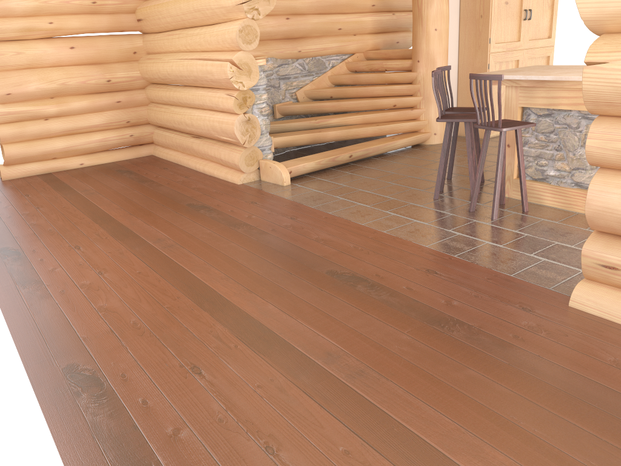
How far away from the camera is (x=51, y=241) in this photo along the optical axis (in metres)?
5.29

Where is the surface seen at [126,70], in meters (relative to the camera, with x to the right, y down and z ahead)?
(-2.97, -2.62, 8.67)

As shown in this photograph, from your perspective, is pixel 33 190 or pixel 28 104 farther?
pixel 28 104

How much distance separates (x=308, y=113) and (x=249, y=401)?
636cm

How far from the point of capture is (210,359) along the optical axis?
123 inches

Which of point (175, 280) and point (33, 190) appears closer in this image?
point (175, 280)

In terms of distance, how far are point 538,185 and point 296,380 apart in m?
3.65

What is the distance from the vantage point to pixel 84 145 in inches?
338

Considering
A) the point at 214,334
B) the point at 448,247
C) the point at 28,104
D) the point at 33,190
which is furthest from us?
the point at 28,104

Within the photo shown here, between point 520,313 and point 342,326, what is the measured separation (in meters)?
1.13

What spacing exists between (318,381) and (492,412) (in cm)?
88

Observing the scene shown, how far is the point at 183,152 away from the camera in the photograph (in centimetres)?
843

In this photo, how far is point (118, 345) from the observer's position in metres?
3.34

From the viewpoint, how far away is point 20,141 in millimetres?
8125

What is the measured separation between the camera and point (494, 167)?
6.95m

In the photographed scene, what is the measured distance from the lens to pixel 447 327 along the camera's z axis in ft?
10.8

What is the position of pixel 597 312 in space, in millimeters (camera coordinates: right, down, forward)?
(1760, 490, 3303)

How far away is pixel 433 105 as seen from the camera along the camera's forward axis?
27.7 feet

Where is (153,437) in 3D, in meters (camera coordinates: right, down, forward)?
(-0.74, 0.96, 2.53)

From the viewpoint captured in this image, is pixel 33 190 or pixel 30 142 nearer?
pixel 33 190

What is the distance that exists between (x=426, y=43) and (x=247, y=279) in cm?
560

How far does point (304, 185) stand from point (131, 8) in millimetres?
4425

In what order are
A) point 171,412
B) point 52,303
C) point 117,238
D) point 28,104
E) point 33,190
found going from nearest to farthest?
point 171,412
point 52,303
point 117,238
point 33,190
point 28,104
